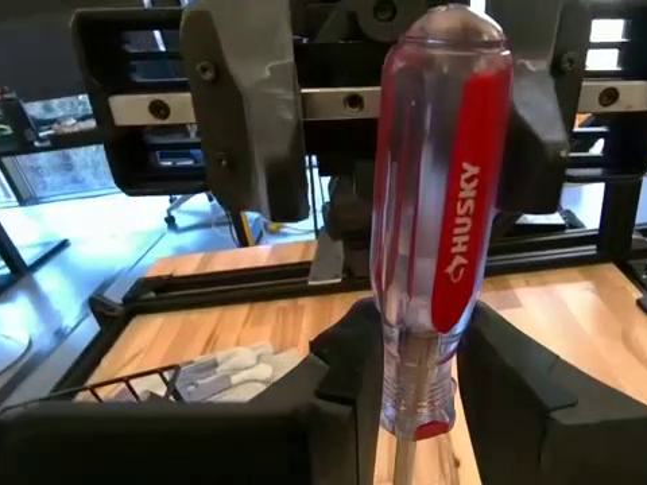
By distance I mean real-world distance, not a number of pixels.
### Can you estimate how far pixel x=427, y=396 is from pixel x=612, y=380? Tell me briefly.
17.4 inches

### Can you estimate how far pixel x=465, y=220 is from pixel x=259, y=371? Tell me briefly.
18.4 inches

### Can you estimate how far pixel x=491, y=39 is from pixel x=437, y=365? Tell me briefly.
2.5 inches

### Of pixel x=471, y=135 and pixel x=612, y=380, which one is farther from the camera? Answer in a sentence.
I'd go with pixel x=612, y=380.

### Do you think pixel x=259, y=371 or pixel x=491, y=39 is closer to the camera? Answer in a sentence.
It's pixel x=491, y=39.

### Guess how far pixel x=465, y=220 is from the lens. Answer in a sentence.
That's 2.9 inches.

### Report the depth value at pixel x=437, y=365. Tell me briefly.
Depth: 3.6 inches.

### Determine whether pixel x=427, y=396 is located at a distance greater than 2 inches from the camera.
Yep

